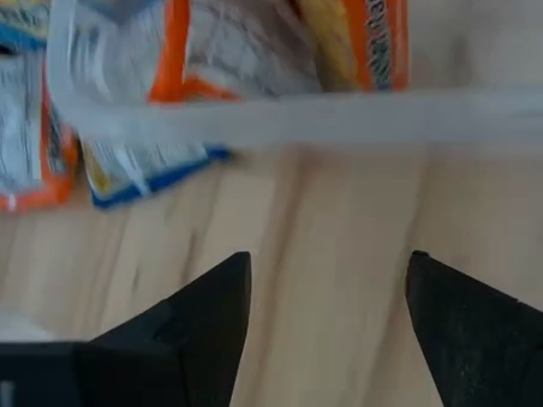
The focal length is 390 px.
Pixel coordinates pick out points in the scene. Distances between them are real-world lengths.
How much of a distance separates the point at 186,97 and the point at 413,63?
0.15 meters

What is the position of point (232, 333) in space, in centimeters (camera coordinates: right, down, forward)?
(-0.8, 2.8, 8.5)

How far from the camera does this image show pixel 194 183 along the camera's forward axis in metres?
0.29

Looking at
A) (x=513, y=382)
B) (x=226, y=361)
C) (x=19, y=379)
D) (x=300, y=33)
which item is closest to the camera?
(x=19, y=379)

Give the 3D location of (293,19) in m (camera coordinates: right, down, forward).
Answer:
(0.011, -0.089, 0.188)

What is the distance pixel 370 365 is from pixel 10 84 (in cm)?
32.9

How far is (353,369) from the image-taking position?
9.33 inches

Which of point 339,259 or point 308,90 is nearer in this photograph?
point 308,90

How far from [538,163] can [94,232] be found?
0.32 m

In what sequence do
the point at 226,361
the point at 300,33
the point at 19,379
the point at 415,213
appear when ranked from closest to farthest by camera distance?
1. the point at 19,379
2. the point at 226,361
3. the point at 300,33
4. the point at 415,213

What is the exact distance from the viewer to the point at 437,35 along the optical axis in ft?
0.78

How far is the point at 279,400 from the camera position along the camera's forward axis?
0.25m

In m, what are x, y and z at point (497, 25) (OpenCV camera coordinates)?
(0.138, -0.108, 0.226)

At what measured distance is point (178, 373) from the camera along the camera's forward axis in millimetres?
58

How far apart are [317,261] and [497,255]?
4.23 inches

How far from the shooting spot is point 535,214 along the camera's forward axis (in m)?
0.21

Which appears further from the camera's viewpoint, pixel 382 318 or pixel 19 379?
pixel 382 318

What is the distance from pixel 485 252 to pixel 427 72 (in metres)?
0.12

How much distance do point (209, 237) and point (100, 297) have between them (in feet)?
0.35

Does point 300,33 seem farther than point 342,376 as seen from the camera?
No

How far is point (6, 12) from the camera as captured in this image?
31.6cm

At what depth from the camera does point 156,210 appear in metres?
0.30

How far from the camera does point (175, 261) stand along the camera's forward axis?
29.1cm
